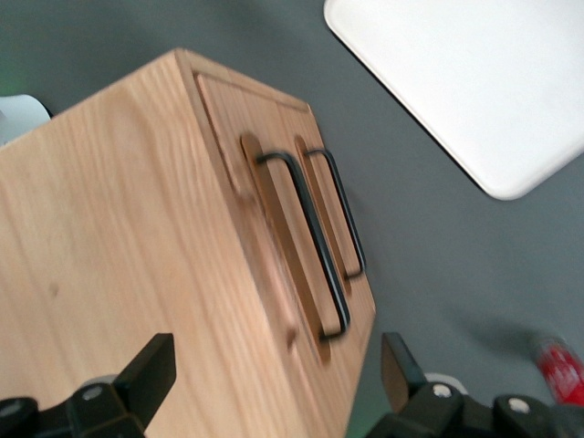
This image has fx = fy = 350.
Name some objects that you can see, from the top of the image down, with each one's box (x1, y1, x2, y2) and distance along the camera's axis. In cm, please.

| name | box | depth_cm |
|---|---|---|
| white tray | [325, 0, 584, 200] | 46.0 |
| wooden cabinet | [0, 50, 374, 438] | 23.0 |
| red soda can | [532, 336, 584, 406] | 44.7 |

